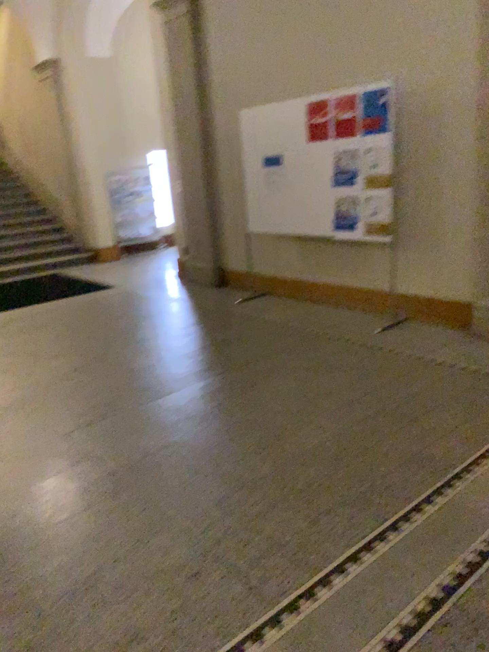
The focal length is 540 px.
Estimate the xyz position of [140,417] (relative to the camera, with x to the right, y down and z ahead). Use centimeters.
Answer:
(-63, 60, 327)

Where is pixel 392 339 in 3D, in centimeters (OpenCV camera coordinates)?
(119, 16, 431)

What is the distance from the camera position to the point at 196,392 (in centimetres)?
358

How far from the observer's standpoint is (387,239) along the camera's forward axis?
452 cm

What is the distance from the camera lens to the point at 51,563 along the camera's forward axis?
2.10 metres

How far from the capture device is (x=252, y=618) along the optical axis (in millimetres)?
1721

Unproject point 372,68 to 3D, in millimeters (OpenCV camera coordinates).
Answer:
(1051, -2046, 4414)

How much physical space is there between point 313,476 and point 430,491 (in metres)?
0.52

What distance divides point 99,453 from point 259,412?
0.94m

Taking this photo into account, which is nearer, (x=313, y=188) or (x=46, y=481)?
(x=46, y=481)

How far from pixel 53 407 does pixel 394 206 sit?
3.10 meters

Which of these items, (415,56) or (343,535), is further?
(415,56)

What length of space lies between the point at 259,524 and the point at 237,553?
7.3 inches

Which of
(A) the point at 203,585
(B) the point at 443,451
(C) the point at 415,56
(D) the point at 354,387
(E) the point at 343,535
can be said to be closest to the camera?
(A) the point at 203,585

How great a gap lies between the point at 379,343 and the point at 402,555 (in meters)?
2.39

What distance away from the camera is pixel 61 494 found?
254 centimetres

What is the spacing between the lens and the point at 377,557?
6.44 ft

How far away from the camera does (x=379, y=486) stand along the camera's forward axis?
2.40m

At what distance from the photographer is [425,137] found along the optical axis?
13.9 feet

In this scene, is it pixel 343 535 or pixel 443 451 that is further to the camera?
pixel 443 451

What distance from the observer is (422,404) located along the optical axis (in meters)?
3.14

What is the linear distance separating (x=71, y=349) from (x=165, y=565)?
10.2ft

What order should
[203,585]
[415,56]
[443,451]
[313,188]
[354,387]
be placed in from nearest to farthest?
[203,585] < [443,451] < [354,387] < [415,56] < [313,188]
